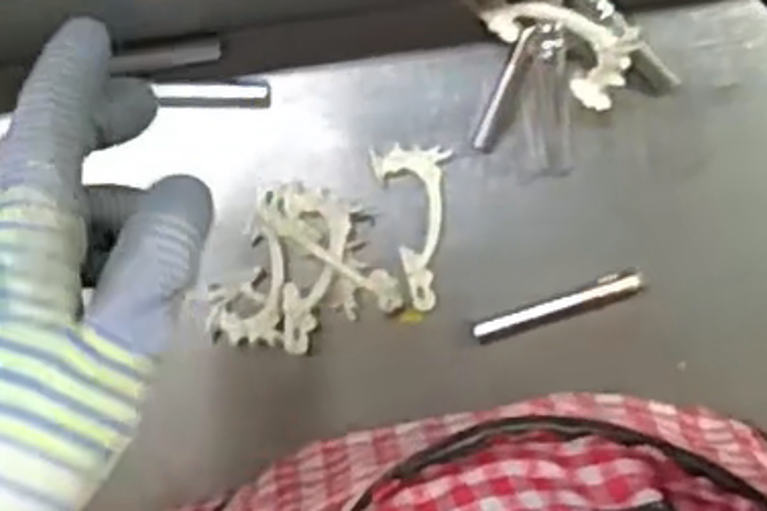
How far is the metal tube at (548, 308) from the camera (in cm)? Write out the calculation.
Opposite edges: (472, 338), (643, 280)
Real size: about 9.7 cm
Size in pixels = sqrt((643 - 472)^2 + (338 - 280)^2) = 181 px
Focal length: about 1210 px
Depth = focal length * real size / size in pixels = 1210 * 9.7 / 181 = 64.8 cm
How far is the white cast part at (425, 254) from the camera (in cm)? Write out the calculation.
Opposite edges: (416, 147), (405, 316)
Real size: about 9.2 cm
Size in pixels = sqrt((416 - 405)^2 + (316 - 147)^2) = 169 px
Depth = focal length * real size / size in pixels = 1210 * 9.2 / 169 = 65.9 cm
